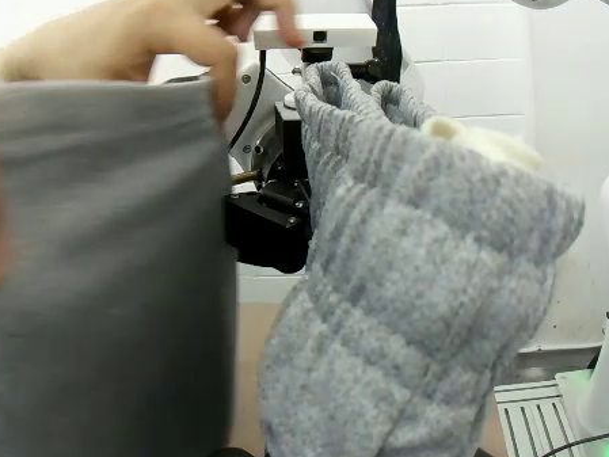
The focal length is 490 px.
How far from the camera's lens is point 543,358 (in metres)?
1.91

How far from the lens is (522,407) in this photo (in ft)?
2.34

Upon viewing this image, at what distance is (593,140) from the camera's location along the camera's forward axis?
1615mm

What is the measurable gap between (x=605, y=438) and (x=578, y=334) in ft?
4.95

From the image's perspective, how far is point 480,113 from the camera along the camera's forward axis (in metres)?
1.67

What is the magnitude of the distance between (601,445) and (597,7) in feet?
5.03

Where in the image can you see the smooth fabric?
(76, 313)

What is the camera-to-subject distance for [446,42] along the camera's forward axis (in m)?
1.60

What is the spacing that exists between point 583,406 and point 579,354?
1492mm

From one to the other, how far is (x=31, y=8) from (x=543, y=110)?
82.54 inches

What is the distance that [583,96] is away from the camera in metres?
1.56

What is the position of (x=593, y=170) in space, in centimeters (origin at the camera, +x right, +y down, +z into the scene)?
(111.6, -22.5, 165.6)

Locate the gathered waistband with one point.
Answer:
(414,300)

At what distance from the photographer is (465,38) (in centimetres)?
158.5

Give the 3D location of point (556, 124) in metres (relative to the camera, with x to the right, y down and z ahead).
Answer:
(0.936, -0.384, 1.623)

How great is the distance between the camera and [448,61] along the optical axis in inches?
63.90
